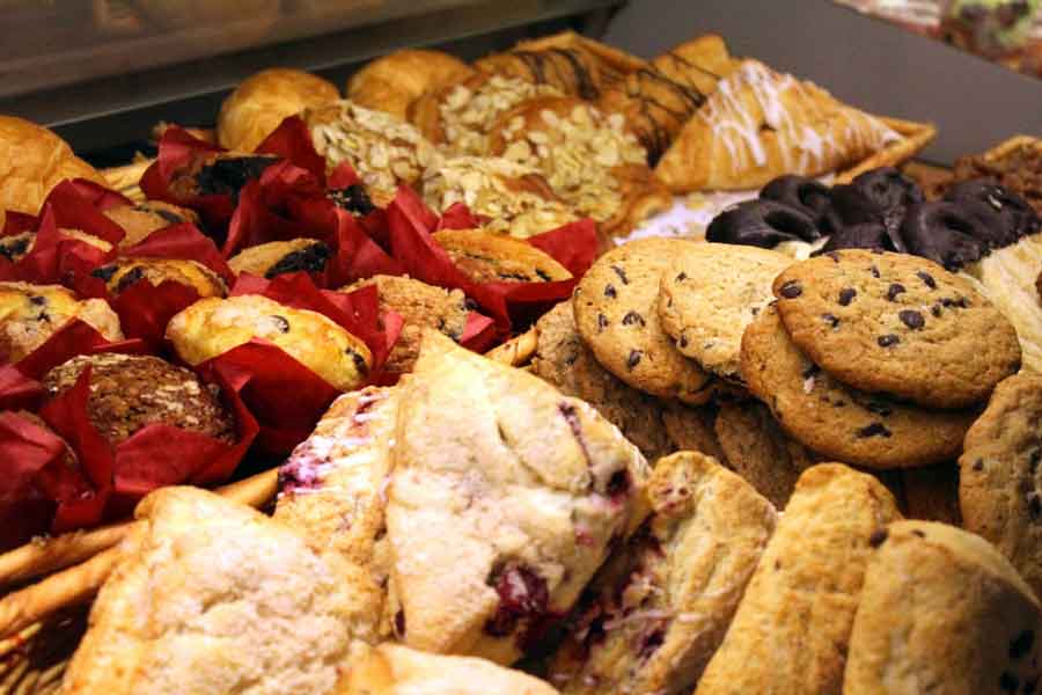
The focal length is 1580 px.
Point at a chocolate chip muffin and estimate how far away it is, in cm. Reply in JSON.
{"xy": [144, 396], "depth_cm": 64.1}
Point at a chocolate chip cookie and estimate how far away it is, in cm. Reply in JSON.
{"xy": [896, 326], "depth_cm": 60.7}
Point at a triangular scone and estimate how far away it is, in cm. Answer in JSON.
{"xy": [500, 503], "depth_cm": 53.9}
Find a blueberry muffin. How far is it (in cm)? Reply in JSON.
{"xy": [271, 327], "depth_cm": 66.9}
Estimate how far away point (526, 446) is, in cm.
54.4
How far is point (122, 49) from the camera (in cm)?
93.6
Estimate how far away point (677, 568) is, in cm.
54.9
